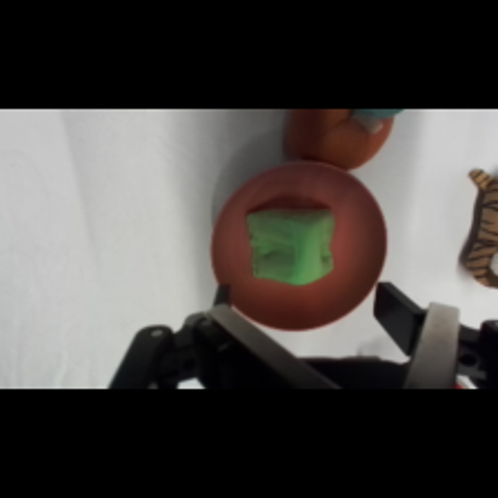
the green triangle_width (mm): 85
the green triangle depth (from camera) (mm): 288
